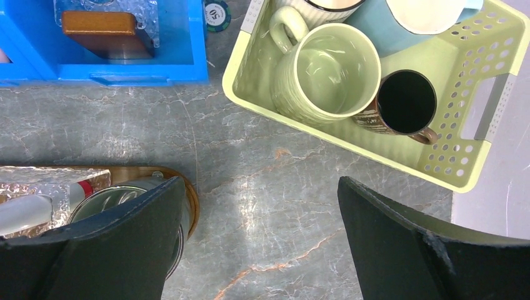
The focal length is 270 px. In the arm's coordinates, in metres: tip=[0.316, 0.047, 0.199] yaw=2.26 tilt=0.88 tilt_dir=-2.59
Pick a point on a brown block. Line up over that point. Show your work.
Brown block: pixel (104, 30)
Where the gripper would land: (238, 161)
Offset right in the image ≈ -0.122 m
Offset up in the image ≈ 0.120 m
Image right, in the arm's axes = (cos(yaw), sin(yaw)) = (cos(2.26), sin(2.26)) = (-0.636, 0.772)
Image up, in the arm's axes = (-sin(yaw), cos(yaw)) = (-0.772, -0.636)
Move = offset right × image right + offset up × image up = -0.122 × (-0.636, 0.772) + 0.120 × (-0.772, -0.636) = (-0.015, -0.171) m
Target = tip + move = (0.316, 0.047) + (-0.015, -0.171) = (0.301, -0.124) m
Distance to move = √((-0.015)² + (-0.171)²) = 0.172 m
Lined up already (within 0.02 m)? 0.172 ≥ 0.02, so no
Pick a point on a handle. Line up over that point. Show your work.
Handle: pixel (285, 19)
Where the gripper would land: (238, 161)
Offset right in the image ≈ 0.041 m
Offset up in the image ≈ 0.142 m
Image right, in the arm's axes = (cos(yaw), sin(yaw)) = (cos(2.26), sin(2.26)) = (-0.636, 0.772)
Image up, in the arm's axes = (-sin(yaw), cos(yaw)) = (-0.772, -0.636)
Move = offset right × image right + offset up × image up = 0.041 × (-0.636, 0.772) + 0.142 × (-0.772, -0.636) = (-0.136, -0.059) m
Target = tip + move = (0.316, 0.047) + (-0.136, -0.059) = (0.180, -0.012) m
Distance to move = √((-0.136)² + (-0.059)²) = 0.148 m
Lined up already (within 0.02 m)? 0.148 ≥ 0.02, so no
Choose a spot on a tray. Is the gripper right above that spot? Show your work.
Tray: pixel (474, 54)
Where the gripper would land: (238, 161)
Offset right in the image ≈ 0.302 m
Offset up in the image ≈ 0.136 m
Image right, in the arm's axes = (cos(yaw), sin(yaw)) = (cos(2.26), sin(2.26)) = (-0.636, 0.772)
Image up, in the arm's axes = (-sin(yaw), cos(yaw)) = (-0.772, -0.636)
Move = offset right × image right + offset up × image up = 0.302 × (-0.636, 0.772) + 0.136 × (-0.772, -0.636) = (-0.297, 0.147) m
Target = tip + move = (0.316, 0.047) + (-0.297, 0.147) = (0.019, 0.194) m
Distance to move = √((-0.297)² + 0.147²) = 0.331 m
Lined up (within 0.02 m)? 0.331 ≥ 0.02, so no
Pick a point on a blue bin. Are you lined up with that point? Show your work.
Blue bin: pixel (59, 62)
Where the gripper would land: (238, 161)
Offset right in the image ≈ -0.171 m
Offset up in the image ≈ 0.099 m
Image right, in the arm's axes = (cos(yaw), sin(yaw)) = (cos(2.26), sin(2.26)) = (-0.636, 0.772)
Image up, in the arm's axes = (-sin(yaw), cos(yaw)) = (-0.772, -0.636)
Move = offset right × image right + offset up × image up = -0.171 × (-0.636, 0.772) + 0.099 × (-0.772, -0.636) = (0.032, -0.195) m
Target = tip + move = (0.316, 0.047) + (0.032, -0.195) = (0.348, -0.148) m
Distance to move = √(0.032² + (-0.195)²) = 0.198 m
Lined up (within 0.02 m)? 0.198 ≥ 0.02, so no
